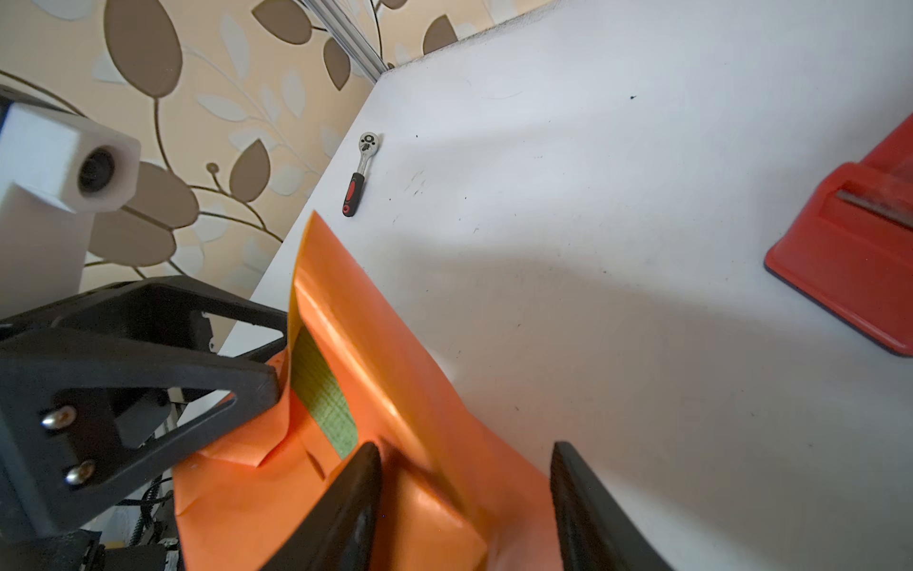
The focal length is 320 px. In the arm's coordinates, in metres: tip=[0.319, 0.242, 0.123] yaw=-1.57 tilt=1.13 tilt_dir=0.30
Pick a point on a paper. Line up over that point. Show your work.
Paper: pixel (395, 390)
Where the gripper would land: (463, 460)
Error right in the picture: about -0.007 m
Error up in the picture: about 0.015 m
Picture right, in the arm's axes = (cos(yaw), sin(yaw)) = (cos(-1.57), sin(-1.57)) = (0.001, -1.000)
Picture up, in the arm's axes = (-sin(yaw), cos(yaw)) = (1.000, 0.001)
Move = error right * picture right + error up * picture up = -0.007 * (0.001, -1.000) + 0.015 * (1.000, 0.001) = (0.015, 0.007) m
Target = tip + move = (0.319, 0.242) + (0.015, 0.007) = (0.334, 0.249) m
Distance to move = sqrt(0.015^2 + 0.007^2) = 0.017 m
Lined up to begin with (within 0.02 m)? 0.017 < 0.02, so yes
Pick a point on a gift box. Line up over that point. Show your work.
Gift box: pixel (326, 395)
Where the gripper would land: (463, 460)
Error right in the picture: about -0.053 m
Error up in the picture: about 0.023 m
Picture right, in the arm's axes = (cos(yaw), sin(yaw)) = (cos(-1.57), sin(-1.57)) = (0.001, -1.000)
Picture up, in the arm's axes = (-sin(yaw), cos(yaw)) = (1.000, 0.001)
Move = error right * picture right + error up * picture up = -0.053 * (0.001, -1.000) + 0.023 * (1.000, 0.001) = (0.023, 0.053) m
Target = tip + move = (0.319, 0.242) + (0.023, 0.053) = (0.342, 0.295) m
Distance to move = sqrt(0.023^2 + 0.053^2) = 0.058 m
Lined up to begin with (within 0.02 m)? 0.058 >= 0.02, so no
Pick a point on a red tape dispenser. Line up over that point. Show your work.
Red tape dispenser: pixel (840, 276)
Where the gripper would land: (463, 460)
Error right in the picture: about 0.130 m
Error up in the picture: about 0.061 m
Picture right, in the arm's axes = (cos(yaw), sin(yaw)) = (cos(-1.57), sin(-1.57)) = (0.001, -1.000)
Picture up, in the arm's axes = (-sin(yaw), cos(yaw)) = (1.000, 0.001)
Move = error right * picture right + error up * picture up = 0.130 * (0.001, -1.000) + 0.061 * (1.000, 0.001) = (0.061, -0.130) m
Target = tip + move = (0.319, 0.242) + (0.061, -0.130) = (0.380, 0.112) m
Distance to move = sqrt(0.061^2 + (-0.130)^2) = 0.144 m
Lined up to begin with (within 0.02 m)? 0.144 >= 0.02, so no
